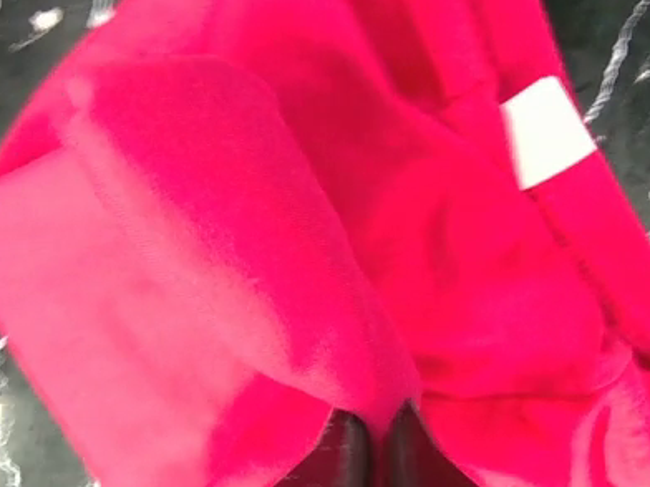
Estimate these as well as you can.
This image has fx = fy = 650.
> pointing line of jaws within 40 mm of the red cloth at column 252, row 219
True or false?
false
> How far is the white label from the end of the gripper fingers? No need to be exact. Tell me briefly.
About 104 mm straight-line.
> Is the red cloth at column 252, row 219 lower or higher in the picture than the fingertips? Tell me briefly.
The red cloth at column 252, row 219 is higher in the picture.
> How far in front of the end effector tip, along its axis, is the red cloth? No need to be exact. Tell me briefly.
Estimated 11 mm.
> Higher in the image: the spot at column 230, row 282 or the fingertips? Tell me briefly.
In the image, the spot at column 230, row 282 appears higher than the fingertips.
